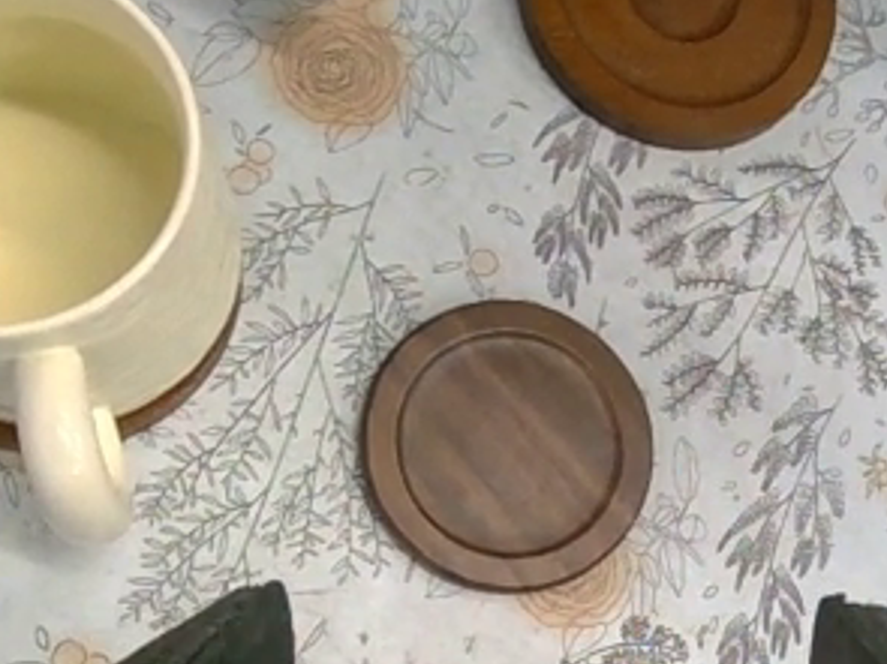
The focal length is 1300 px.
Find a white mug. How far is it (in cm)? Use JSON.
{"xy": [7, 217], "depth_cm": 36.0}
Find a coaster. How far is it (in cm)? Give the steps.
Location: (503, 443)
Edge pixels: (506, 301), (506, 590)
Size in pixels = 590 - 301 = 289 px
True size: about 8.9 cm
Distance = focal length * true size / size in pixels = 1300 * 8.9 / 289 = 40.0 cm
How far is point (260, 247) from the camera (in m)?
0.393
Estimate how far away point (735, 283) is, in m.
0.429
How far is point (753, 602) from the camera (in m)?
0.412
